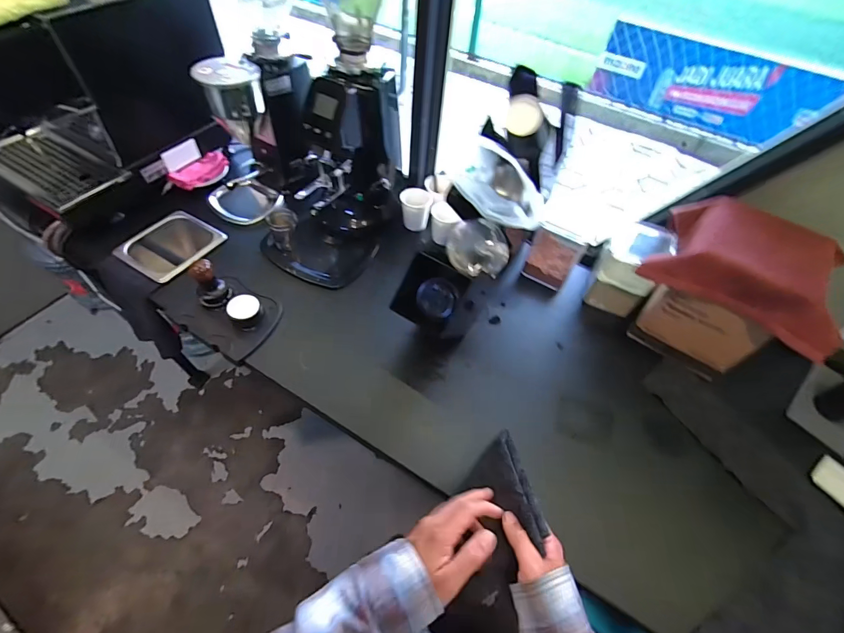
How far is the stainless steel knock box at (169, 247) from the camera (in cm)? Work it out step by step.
Opposite edges: (112, 253), (227, 236)
Real span ≈ 26.9 cm
Apparent span = √((227 − 112)² + (253 − 236)²) = 116 px
Focal length ≈ 390 px
Distance from the camera = focal length × real span ÷ apparent span = 390 × 26.9 ÷ 116 = 90.4 cm
